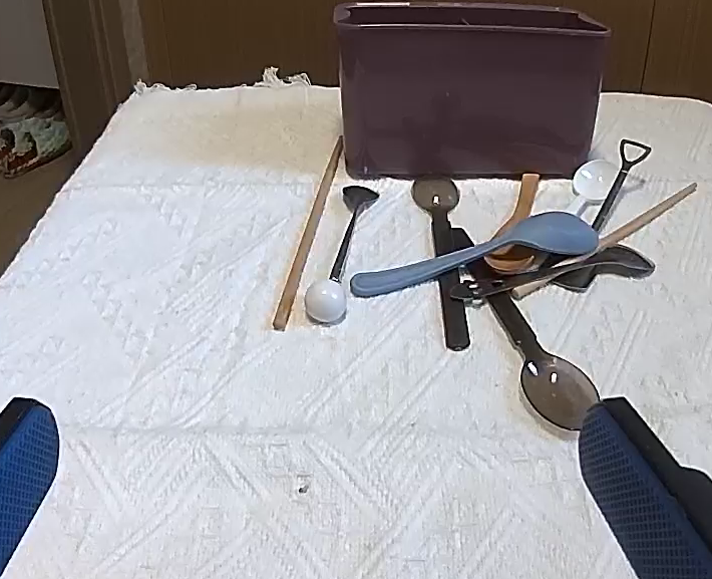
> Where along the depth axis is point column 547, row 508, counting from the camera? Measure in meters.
0.237
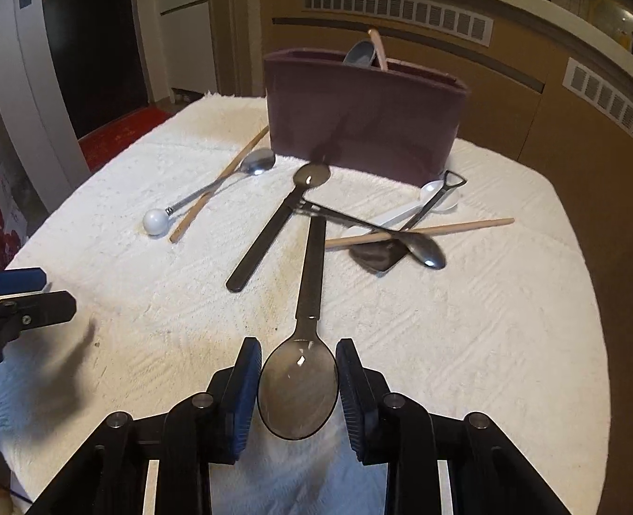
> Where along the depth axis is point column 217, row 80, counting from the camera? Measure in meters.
0.985
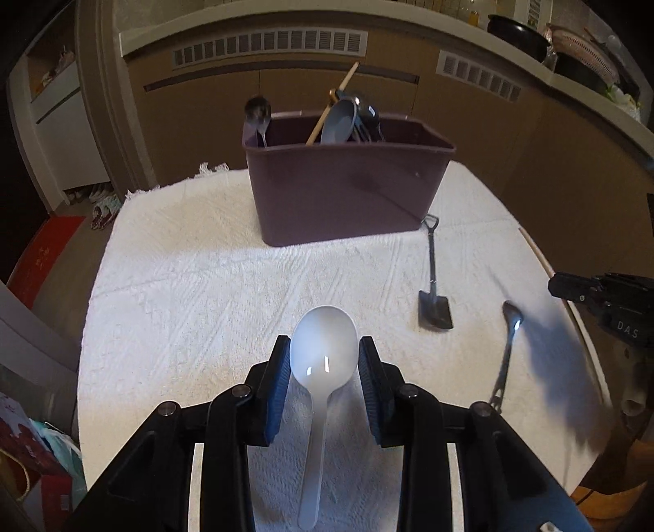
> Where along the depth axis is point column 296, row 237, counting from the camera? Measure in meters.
0.236
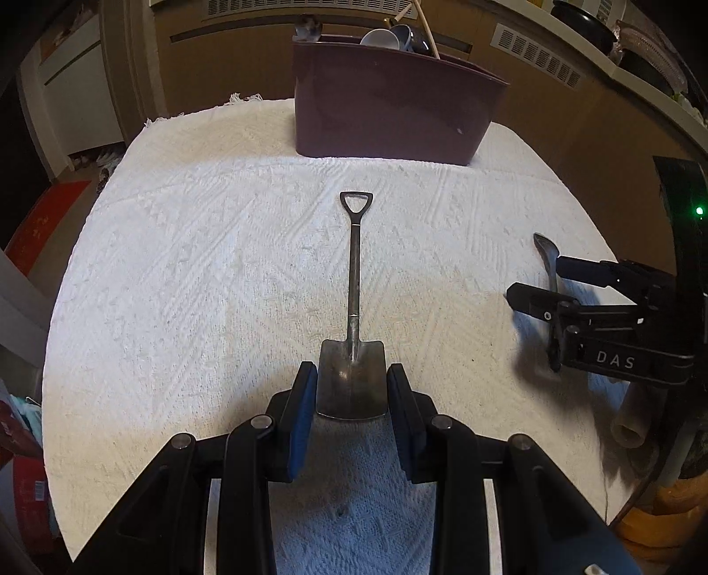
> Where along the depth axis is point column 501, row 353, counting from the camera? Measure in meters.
0.145
